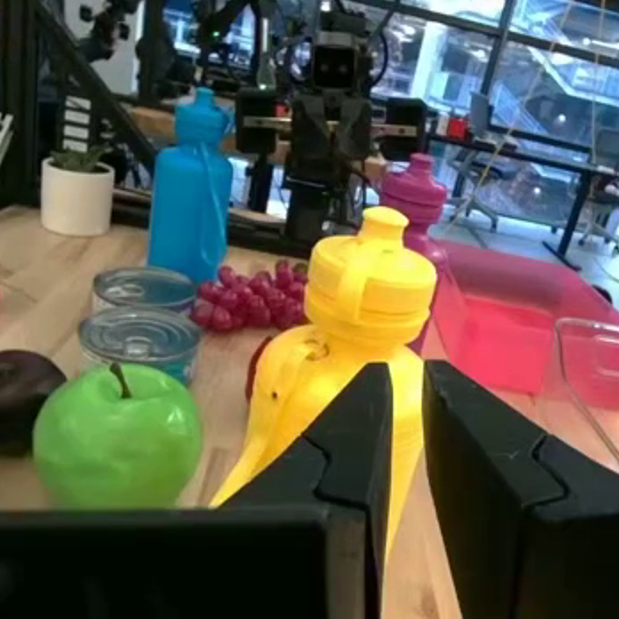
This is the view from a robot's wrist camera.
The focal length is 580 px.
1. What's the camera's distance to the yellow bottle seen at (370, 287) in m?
about 0.194m
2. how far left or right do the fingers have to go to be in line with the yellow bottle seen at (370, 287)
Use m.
0.008m to the left
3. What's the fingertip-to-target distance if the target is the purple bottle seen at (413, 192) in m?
about 0.301m
